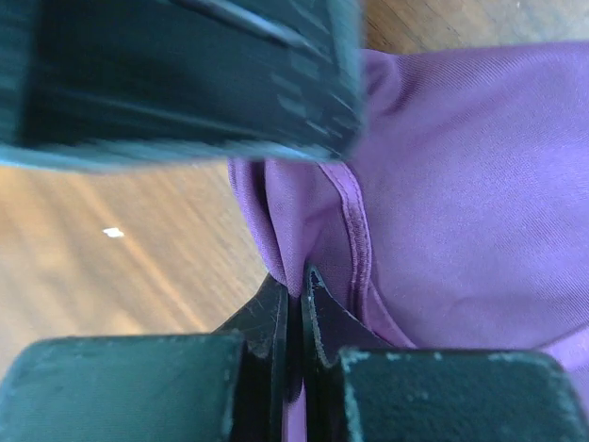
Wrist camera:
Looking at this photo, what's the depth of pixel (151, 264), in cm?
Looks like 19.0 centimetres.
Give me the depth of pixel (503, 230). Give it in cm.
I'd say 12.0 centimetres.
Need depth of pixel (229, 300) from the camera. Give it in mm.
Looks like 174 millimetres.
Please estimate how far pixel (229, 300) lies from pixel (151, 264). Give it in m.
It comes to 0.048 metres.
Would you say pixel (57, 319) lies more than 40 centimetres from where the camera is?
No
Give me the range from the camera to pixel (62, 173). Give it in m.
It's about 0.203 metres away.
